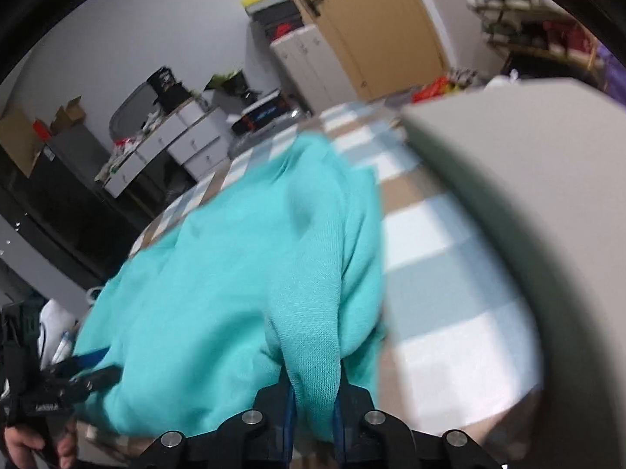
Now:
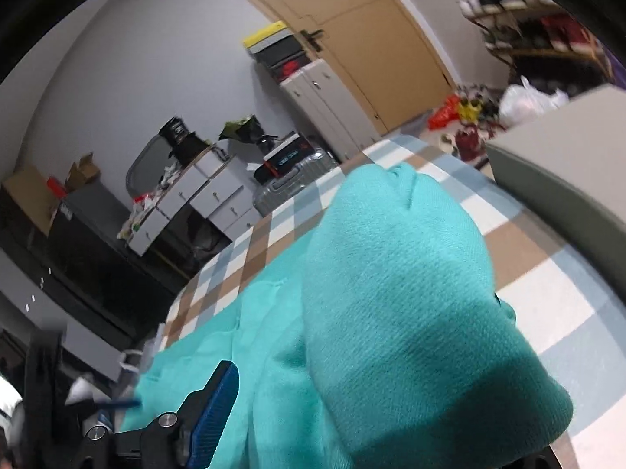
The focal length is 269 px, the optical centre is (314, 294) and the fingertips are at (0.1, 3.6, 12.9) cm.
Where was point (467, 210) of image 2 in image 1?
[374, 163]
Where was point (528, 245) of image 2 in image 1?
[412, 191]
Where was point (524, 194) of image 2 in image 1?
[423, 153]
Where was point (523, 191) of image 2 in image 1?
[423, 151]
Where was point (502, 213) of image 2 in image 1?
[403, 164]
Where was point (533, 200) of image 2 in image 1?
[429, 158]
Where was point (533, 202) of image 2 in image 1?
[428, 160]
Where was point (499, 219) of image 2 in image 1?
[398, 169]
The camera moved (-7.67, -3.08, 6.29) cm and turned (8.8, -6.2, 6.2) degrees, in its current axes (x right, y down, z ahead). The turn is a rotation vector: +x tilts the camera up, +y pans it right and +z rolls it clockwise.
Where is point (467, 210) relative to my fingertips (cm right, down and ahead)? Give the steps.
In image 1: (374, 163)
Lens distortion: too large to triangulate
Depth by eye ≈ 25.4 cm
Right of the camera ≈ 17.2 cm
Down from the camera ≈ -9.4 cm
Offset = (right, down, depth) - fingertips = (17.2, -9.4, 25.4) - (0.1, 3.6, 12.9) = (17.1, -13.0, 12.5) cm
Is that point where the fingertips would close? no
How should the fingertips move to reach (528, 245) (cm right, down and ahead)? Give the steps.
In image 1: (412, 191)
Lens distortion: too large to triangulate
Depth by eye ≈ 18.4 cm
Right of the camera ≈ 19.6 cm
Down from the camera ≈ -4.5 cm
Offset = (right, down, depth) - fingertips = (19.6, -4.5, 18.4) - (0.1, 3.6, 12.9) = (19.5, -8.1, 5.5) cm
Is that point where the fingertips would close? no
